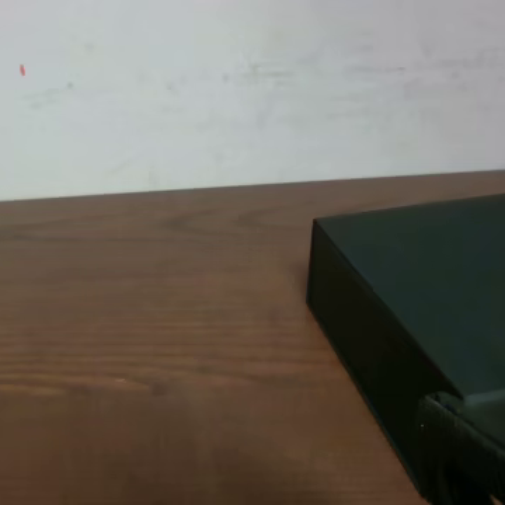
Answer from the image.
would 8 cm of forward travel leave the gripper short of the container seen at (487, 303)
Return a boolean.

true

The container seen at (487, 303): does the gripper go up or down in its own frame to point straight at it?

down

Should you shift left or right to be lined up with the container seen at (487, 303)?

right

